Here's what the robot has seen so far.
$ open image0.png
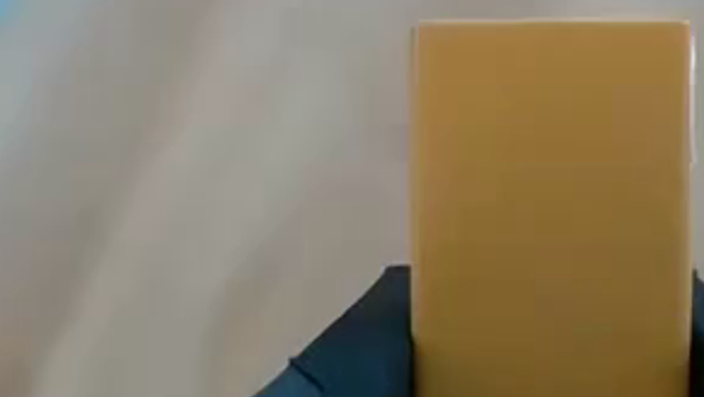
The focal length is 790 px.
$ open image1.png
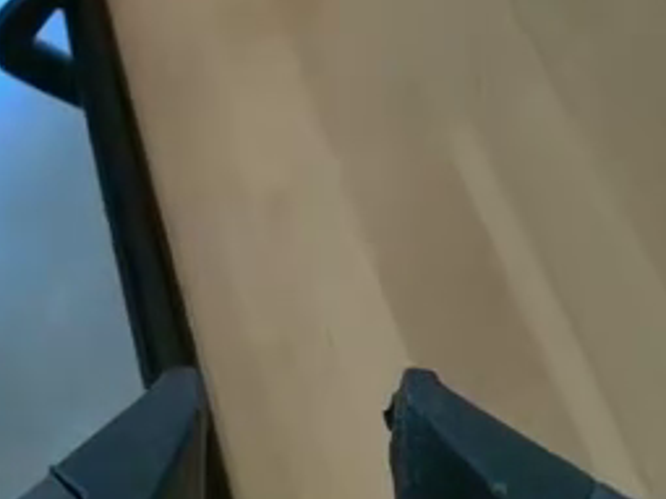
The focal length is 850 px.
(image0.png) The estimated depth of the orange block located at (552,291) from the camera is 3.2in.
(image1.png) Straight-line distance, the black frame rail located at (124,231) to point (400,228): 5.9in.
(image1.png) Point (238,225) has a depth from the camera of 16.0in.
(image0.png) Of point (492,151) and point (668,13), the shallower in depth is point (492,151).
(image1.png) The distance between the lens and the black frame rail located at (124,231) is 16.6in.
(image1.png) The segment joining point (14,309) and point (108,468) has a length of 72.9in.
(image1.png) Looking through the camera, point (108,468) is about 2.9in away.
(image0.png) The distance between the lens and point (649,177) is 3.2in.
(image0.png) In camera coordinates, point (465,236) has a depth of 3.3in.
